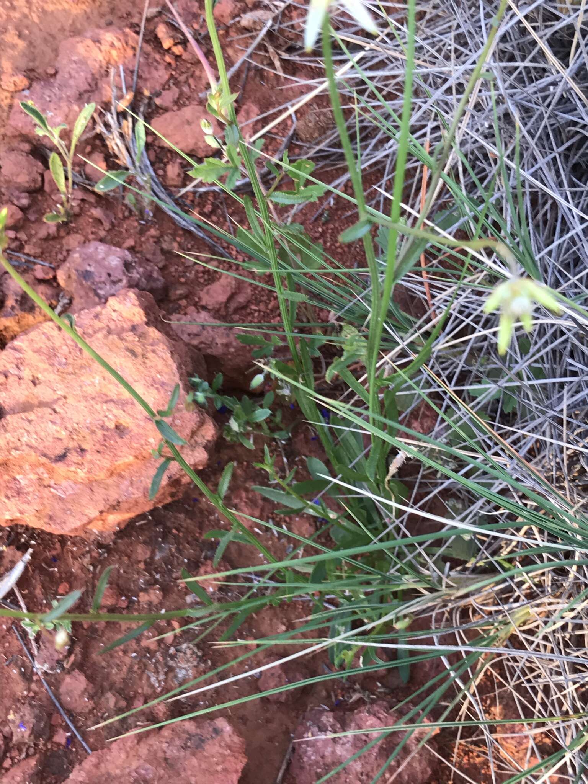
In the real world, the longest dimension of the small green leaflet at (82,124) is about 2.9 centimetres.
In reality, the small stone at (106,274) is 5.7 centimetres wide.
